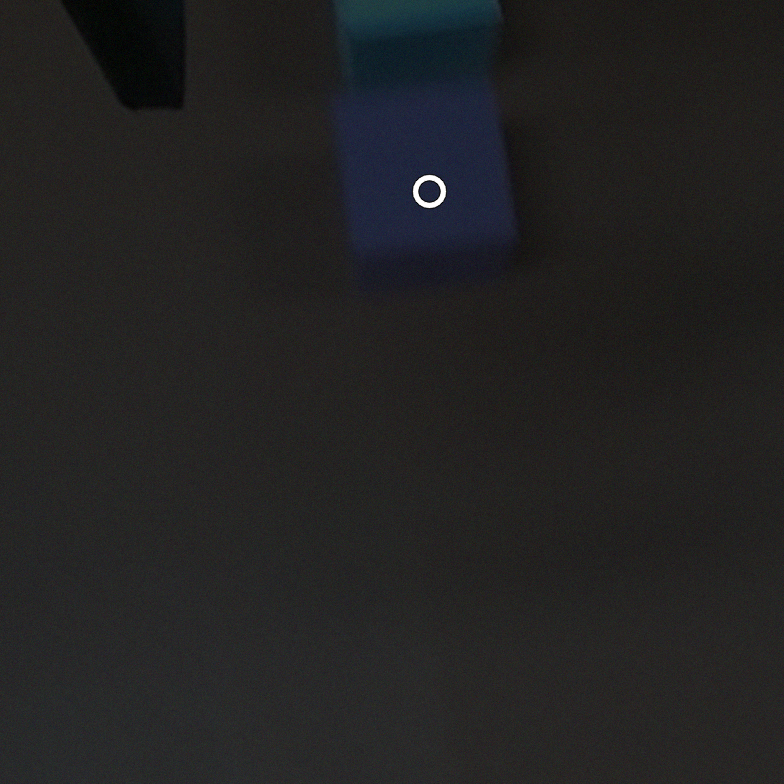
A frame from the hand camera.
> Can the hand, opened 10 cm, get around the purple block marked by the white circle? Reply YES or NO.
YES
